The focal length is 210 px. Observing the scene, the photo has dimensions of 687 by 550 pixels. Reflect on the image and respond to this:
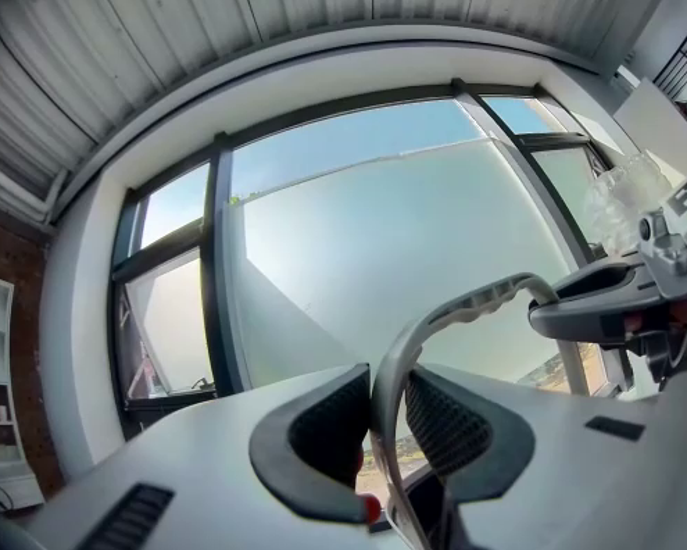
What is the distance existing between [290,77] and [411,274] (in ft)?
4.10

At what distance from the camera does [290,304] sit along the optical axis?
2.862 ft

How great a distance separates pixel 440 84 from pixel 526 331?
165.3 cm

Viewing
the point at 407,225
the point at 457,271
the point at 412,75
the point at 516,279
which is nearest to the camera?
the point at 516,279

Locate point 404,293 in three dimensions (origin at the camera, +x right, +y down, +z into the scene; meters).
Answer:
(0.240, 0.077, 0.805)

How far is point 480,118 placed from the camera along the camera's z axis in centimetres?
92.0

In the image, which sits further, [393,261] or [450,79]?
[450,79]

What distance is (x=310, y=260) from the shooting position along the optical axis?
90.4 cm

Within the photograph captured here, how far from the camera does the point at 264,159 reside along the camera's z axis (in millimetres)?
1125

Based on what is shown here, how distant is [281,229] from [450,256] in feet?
2.53

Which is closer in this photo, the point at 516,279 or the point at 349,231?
the point at 516,279

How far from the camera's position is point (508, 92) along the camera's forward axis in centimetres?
96.8

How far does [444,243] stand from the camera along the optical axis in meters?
0.82

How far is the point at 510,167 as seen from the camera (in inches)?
33.94

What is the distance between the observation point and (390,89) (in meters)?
1.07

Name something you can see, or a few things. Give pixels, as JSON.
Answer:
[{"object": "grey handle", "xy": [471, 310]}]

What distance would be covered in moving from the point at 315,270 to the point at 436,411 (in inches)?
32.79

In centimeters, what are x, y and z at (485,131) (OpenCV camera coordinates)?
(84.2, -89.7, 93.6)
